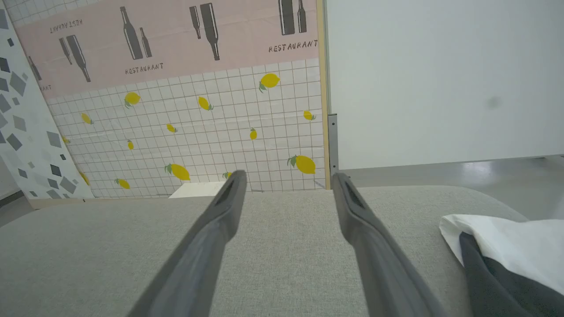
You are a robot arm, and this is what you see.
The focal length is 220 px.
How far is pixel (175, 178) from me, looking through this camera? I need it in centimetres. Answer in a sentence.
It's roughly 105.9 centimeters from the lens.
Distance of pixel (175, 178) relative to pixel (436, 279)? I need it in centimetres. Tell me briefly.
Just about 108.1 centimeters.
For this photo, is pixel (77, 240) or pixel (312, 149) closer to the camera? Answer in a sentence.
Pixel (77, 240) is closest.
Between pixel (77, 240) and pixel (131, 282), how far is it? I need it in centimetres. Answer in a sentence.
My estimate is 19.4 centimeters.
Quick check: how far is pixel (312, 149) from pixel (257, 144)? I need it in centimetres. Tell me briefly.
Just about 23.4 centimeters.
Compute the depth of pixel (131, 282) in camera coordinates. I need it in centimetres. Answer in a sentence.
The camera is 26.4 centimeters from pixel (131, 282).
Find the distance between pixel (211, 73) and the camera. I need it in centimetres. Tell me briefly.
84.0 centimeters or so.
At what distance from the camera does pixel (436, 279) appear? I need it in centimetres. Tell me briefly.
About 22.2 centimeters from the camera.
